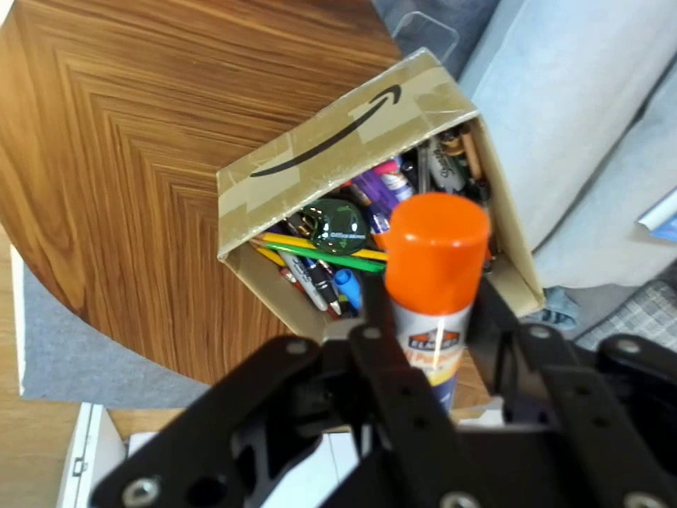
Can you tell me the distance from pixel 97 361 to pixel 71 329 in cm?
12.1

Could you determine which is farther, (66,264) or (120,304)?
(120,304)

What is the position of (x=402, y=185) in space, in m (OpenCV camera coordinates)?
(0.052, -0.056, 0.424)

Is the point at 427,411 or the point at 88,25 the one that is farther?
the point at 88,25

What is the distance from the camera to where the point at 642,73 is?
855 millimetres

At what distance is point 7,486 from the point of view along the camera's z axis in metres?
2.170

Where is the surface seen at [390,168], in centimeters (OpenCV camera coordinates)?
(4.0, -6.6, 40.3)

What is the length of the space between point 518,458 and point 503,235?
1.316 ft

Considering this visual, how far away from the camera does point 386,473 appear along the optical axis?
0.084 meters

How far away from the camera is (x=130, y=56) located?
0.362m

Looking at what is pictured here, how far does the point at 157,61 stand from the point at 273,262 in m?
0.179

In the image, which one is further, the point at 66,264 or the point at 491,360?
the point at 66,264

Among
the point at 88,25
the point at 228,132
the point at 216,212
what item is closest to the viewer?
the point at 88,25

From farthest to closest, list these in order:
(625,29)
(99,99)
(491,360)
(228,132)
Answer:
(625,29) > (228,132) > (99,99) > (491,360)

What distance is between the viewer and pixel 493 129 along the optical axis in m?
0.923

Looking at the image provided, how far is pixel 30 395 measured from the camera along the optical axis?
50.44 inches

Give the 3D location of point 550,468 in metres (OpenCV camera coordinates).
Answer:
(0.035, 0.036, 0.087)

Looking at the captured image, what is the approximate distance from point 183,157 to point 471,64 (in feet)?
2.239

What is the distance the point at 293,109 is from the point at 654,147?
0.806 meters

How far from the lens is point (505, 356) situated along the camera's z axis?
5.33 inches

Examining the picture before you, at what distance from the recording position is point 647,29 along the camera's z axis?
2.597ft

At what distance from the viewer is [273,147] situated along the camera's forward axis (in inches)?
16.33

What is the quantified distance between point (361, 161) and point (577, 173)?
0.802 metres
